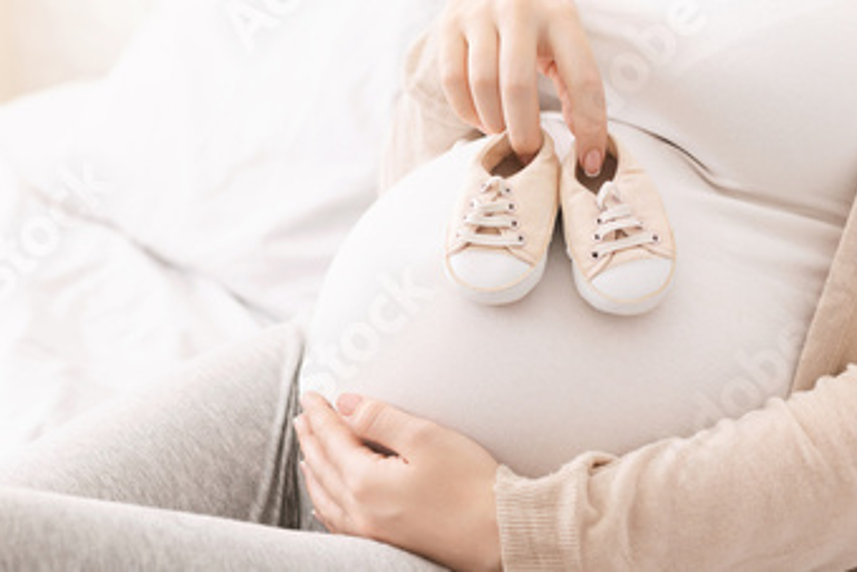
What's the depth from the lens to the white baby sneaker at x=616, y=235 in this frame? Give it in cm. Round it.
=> approximately 92 cm
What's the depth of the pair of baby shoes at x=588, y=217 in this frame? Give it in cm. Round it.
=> approximately 93 cm
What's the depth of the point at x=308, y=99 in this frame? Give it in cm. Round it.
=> approximately 131 cm
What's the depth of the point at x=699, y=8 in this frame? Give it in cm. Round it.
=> approximately 102 cm
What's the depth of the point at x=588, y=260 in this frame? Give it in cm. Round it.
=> approximately 91 cm
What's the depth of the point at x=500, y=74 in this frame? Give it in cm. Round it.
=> approximately 97 cm
